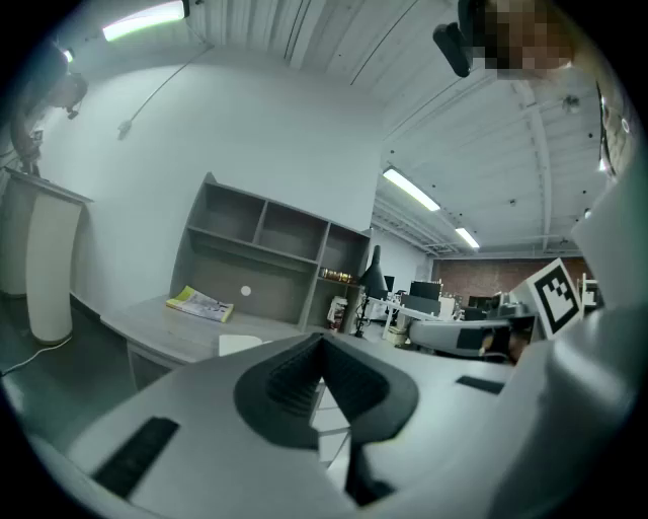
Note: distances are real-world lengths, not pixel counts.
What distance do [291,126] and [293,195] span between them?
0.519m

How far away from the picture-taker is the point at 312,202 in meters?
0.855

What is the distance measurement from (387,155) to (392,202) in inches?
51.77

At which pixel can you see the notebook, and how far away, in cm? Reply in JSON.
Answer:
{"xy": [238, 346], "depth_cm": 37.2}

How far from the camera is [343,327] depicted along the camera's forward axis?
79.5 cm

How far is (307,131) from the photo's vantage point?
851mm

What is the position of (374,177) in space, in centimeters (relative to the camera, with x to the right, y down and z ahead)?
(39.0, -60.9, 103.2)

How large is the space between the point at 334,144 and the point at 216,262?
1.051 metres

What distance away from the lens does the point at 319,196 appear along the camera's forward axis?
34.28 inches

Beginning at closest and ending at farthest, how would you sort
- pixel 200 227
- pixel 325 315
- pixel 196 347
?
pixel 196 347
pixel 200 227
pixel 325 315

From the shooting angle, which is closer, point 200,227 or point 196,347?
point 196,347

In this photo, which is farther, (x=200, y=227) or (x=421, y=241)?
(x=421, y=241)

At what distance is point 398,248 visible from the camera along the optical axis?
4.268m

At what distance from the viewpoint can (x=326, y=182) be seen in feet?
2.920

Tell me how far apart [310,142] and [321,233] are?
63.8 cm

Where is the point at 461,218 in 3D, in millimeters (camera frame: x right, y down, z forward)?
(3259, -955, 2787)

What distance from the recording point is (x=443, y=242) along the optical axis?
389.3cm

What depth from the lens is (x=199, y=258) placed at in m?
0.636
